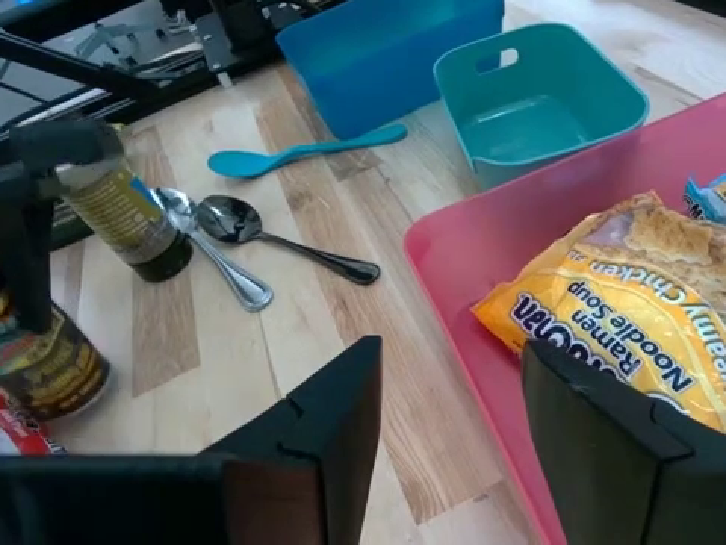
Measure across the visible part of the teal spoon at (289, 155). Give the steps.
Actual span: about 17.2 cm
Edges: (211, 168), (402, 138)
Apparent span = sqrt((402 - 211)^2 + (168 - 138)^2) = 193 px
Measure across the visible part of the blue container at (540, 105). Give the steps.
Actual span: about 12.3 cm
Edges: (456, 125), (610, 62)
Apparent span = sqrt((610 - 456)^2 + (125 - 62)^2) = 166 px
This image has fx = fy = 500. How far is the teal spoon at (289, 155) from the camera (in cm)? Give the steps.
Distance from the camera = focal length * actual span / apparent span = 500 * 17.2 / 193 = 44.6 cm
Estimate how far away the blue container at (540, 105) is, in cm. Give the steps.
Distance from the camera = focal length * actual span / apparent span = 500 * 12.3 / 166 = 37.0 cm
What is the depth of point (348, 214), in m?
0.370
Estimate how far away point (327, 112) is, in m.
0.412
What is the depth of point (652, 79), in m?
0.389
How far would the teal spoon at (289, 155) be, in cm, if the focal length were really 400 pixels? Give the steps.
Distance from the camera = focal length * actual span / apparent span = 400 * 17.2 / 193 = 35.6 cm
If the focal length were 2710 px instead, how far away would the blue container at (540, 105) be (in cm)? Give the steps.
Distance from the camera = focal length * actual span / apparent span = 2710 * 12.3 / 166 = 200.8 cm
